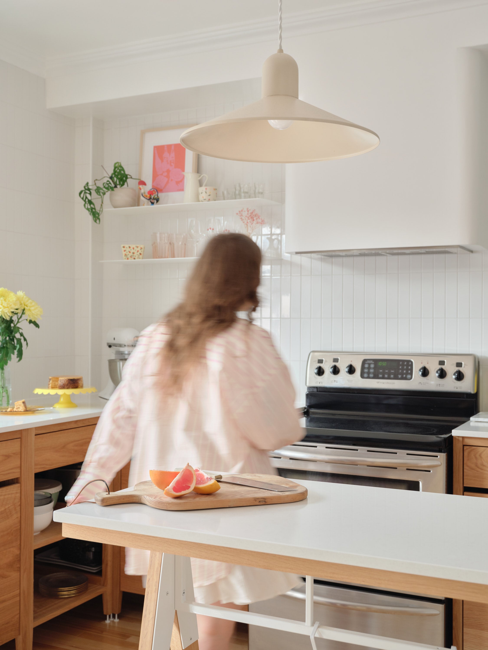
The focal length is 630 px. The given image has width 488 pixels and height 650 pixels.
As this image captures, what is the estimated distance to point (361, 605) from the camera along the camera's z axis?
2150 mm

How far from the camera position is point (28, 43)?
9.73ft

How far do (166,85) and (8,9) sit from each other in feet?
2.42

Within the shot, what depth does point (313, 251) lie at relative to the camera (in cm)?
262

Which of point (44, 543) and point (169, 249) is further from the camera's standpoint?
point (169, 249)

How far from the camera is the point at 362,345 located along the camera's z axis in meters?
2.88

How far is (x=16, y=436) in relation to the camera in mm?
2209

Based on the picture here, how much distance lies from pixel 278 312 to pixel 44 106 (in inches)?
63.3

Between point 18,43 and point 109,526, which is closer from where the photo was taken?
point 109,526

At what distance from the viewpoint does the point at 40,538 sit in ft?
7.86

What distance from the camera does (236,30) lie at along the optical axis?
2789mm

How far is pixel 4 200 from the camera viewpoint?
3.00m

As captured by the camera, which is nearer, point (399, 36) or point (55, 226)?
point (399, 36)

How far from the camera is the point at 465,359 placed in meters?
2.60

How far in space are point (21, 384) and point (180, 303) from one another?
1.83 metres

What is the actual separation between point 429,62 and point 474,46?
0.17 meters

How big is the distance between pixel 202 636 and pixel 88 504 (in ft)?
5.08

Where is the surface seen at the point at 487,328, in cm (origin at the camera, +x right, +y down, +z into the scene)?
(102, 2, 265)

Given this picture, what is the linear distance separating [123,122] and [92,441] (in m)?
2.40

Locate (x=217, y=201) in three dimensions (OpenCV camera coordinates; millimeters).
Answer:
(-124, -577, 2961)

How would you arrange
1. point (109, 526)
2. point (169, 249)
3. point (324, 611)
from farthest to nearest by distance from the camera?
point (169, 249) > point (324, 611) > point (109, 526)

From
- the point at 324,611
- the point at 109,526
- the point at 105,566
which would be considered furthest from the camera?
the point at 105,566

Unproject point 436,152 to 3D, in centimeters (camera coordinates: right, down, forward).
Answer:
(73, -66, 240)
